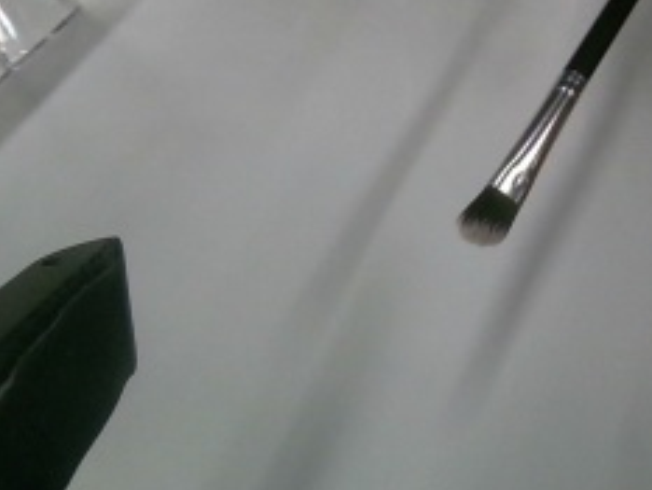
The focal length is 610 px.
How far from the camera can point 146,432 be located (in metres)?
0.176

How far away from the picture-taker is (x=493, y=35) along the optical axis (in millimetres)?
249

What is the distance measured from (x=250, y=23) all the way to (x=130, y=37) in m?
0.049

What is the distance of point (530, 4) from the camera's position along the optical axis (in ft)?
0.845

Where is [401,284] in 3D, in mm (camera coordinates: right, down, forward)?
(25, 13, 197)

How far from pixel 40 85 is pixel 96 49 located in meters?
0.026

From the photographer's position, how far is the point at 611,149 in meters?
0.222

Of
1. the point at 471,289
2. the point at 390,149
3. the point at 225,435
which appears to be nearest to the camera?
the point at 225,435

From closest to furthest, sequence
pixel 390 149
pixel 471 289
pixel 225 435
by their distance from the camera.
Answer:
pixel 225 435 < pixel 471 289 < pixel 390 149

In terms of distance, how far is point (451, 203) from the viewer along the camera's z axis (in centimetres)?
21.1

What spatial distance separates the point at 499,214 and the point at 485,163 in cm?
8.8

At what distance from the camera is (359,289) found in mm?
196

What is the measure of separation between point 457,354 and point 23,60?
197mm

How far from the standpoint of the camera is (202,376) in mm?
183

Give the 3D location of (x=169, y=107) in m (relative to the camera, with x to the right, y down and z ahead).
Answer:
(-0.059, -0.052, 0.229)

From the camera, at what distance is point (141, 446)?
0.174 m

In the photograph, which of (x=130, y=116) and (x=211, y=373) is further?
(x=130, y=116)

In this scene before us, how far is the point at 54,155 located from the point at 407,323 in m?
0.138

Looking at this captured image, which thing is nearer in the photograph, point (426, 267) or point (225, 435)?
point (225, 435)

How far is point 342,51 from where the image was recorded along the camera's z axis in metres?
0.243

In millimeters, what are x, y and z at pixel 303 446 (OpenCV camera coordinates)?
(-6, 57, 174)

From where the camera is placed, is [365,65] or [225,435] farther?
[365,65]

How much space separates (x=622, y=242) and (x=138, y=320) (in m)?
0.162
